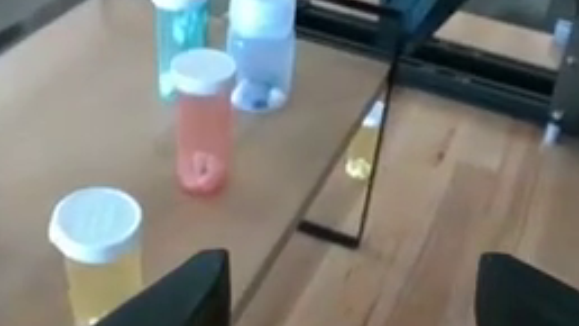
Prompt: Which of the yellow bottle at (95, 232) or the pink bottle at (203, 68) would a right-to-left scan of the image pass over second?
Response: the yellow bottle

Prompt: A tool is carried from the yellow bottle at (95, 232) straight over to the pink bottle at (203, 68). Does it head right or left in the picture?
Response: right

